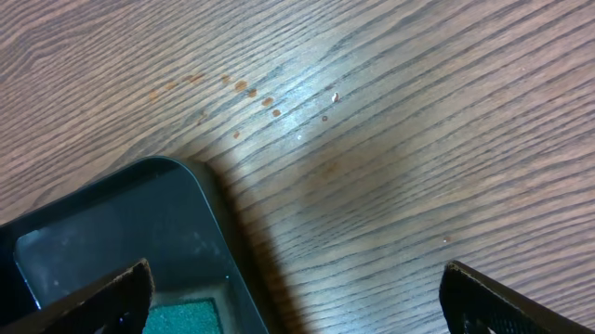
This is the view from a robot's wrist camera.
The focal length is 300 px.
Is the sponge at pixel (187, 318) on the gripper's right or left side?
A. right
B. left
B
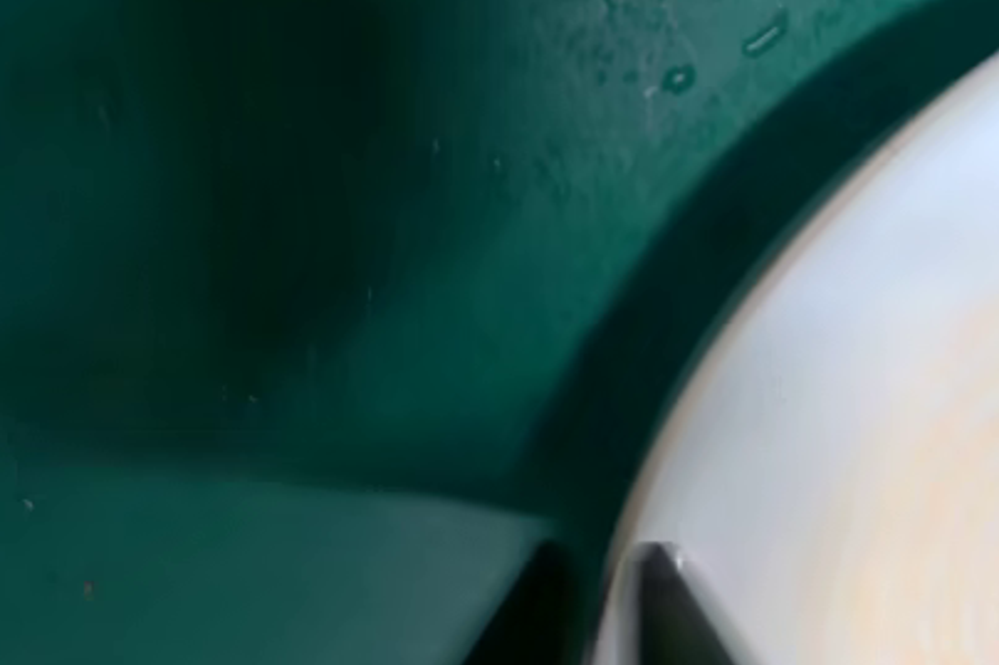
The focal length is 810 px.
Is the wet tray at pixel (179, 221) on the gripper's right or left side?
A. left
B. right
A
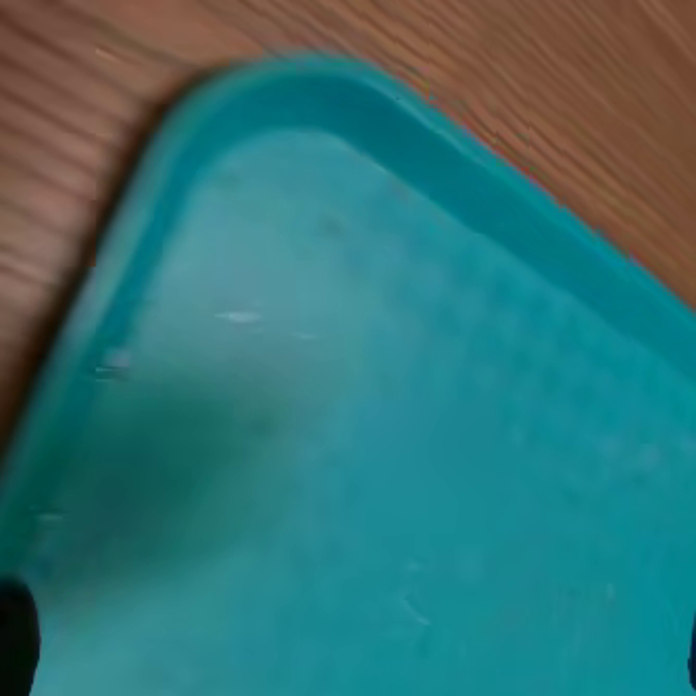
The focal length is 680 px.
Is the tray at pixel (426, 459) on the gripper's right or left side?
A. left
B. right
B
